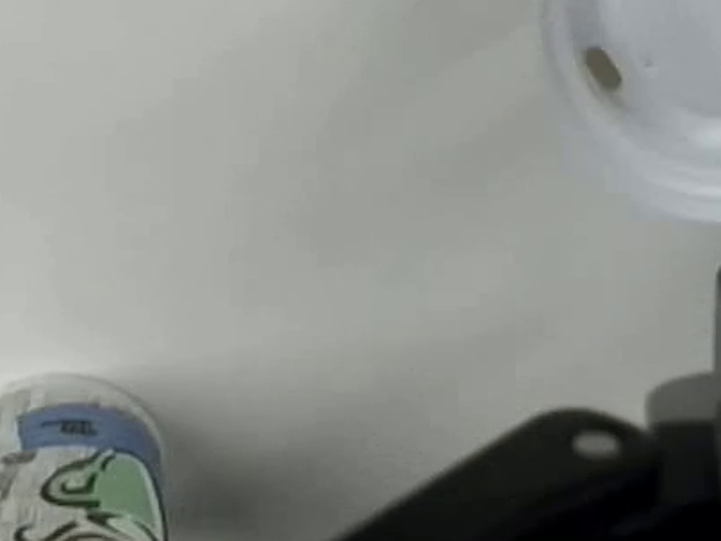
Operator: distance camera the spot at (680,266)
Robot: The depth is 40.7 cm.
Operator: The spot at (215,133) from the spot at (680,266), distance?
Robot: That's roughly 15.0 cm.
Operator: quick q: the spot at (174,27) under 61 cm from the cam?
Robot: yes
